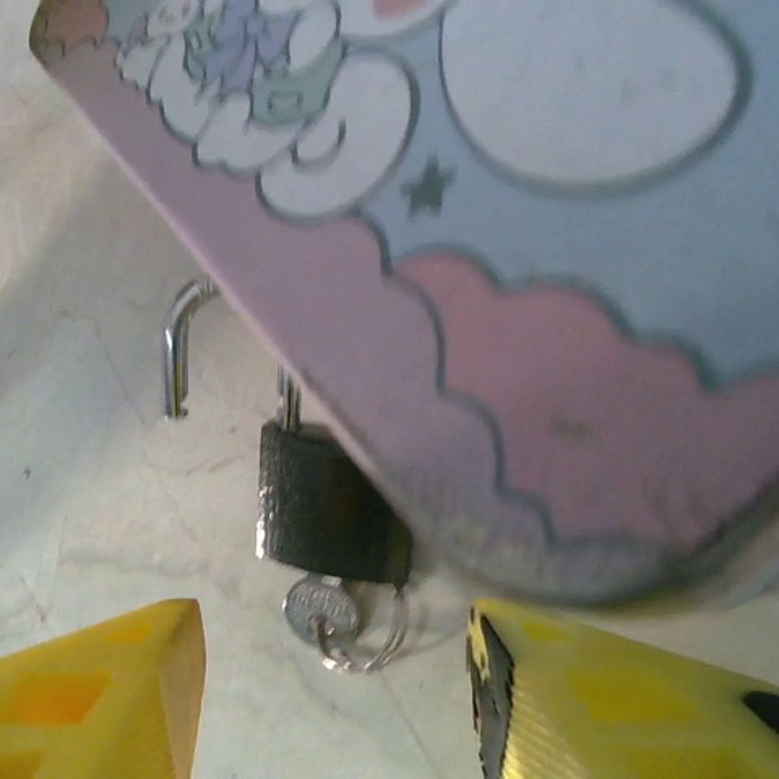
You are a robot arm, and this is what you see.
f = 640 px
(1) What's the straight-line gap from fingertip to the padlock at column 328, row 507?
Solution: 3.2 cm away.
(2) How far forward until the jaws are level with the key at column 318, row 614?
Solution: The key at column 318, row 614: 3.3 cm.
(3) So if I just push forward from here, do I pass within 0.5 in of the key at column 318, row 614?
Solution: No.
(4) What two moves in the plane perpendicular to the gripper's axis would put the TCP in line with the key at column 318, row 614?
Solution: Shift 0.3 cm left and 3.0 cm down.
